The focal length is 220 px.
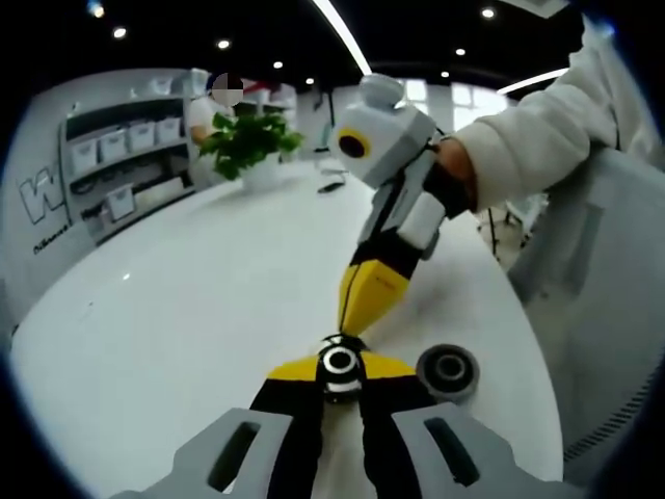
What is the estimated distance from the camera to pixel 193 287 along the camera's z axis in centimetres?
23.2

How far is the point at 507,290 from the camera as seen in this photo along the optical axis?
18.0cm

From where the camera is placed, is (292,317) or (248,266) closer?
(292,317)

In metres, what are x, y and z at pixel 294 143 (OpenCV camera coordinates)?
(-0.138, -0.363, 0.655)

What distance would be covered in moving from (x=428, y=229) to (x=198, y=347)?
8.05 inches

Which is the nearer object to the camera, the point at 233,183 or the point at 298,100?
the point at 233,183

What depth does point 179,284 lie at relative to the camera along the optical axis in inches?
9.40

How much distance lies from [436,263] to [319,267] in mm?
137

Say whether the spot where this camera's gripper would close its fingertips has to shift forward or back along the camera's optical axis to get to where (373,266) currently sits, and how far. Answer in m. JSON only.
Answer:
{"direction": "forward", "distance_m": 0.022}

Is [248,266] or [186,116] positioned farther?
[186,116]

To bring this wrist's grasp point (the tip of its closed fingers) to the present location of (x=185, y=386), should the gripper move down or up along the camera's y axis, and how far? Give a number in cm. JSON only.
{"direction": "down", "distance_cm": 4.1}

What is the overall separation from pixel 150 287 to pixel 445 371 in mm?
359

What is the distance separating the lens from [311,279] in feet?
0.768

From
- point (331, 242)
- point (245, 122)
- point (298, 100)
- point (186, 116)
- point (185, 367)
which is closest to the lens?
point (185, 367)

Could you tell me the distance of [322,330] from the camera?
17.0cm

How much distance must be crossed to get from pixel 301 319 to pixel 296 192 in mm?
506

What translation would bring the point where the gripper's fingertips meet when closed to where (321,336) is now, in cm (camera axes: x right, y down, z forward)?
(-1.5, 0.5, 4.8)

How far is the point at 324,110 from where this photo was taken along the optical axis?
14.143 feet

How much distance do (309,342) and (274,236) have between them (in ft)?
0.737

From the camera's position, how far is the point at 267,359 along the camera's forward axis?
0.476 feet

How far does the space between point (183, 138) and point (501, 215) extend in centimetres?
390.4

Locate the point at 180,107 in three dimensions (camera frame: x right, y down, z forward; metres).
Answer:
(-1.781, -1.671, 1.617)

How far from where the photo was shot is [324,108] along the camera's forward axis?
4.286 m

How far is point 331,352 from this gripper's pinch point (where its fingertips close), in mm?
13

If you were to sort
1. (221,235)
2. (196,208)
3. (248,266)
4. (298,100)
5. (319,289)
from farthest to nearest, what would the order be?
(298,100) → (196,208) → (221,235) → (248,266) → (319,289)

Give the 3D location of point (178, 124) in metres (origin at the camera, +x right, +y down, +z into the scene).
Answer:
(-1.593, -1.308, 1.503)

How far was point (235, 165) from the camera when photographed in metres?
0.627
